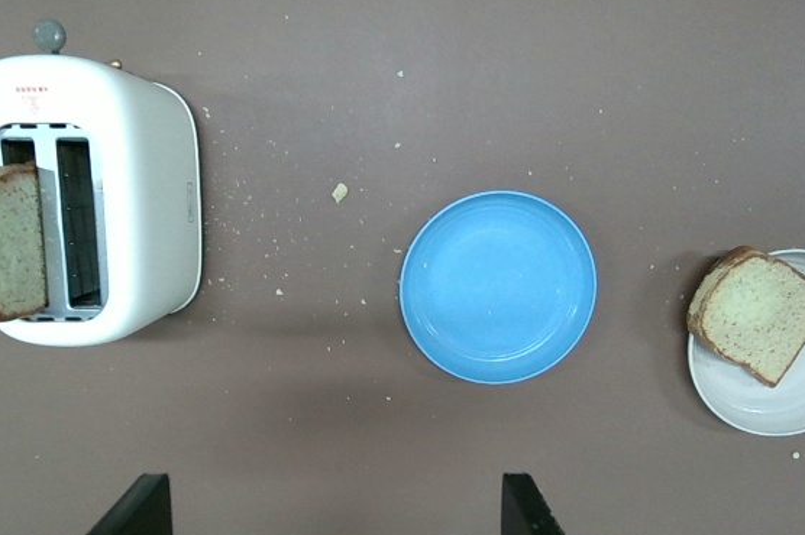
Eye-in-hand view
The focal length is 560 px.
**Question:** Which way should the toaster slide to reach the farther side edge of the photo, left or right?
**Answer:** Right

**Question:** If a curtain were drawn across the photo starting from the right edge, would the toaster be hidden before the centre is?
**Answer:** No

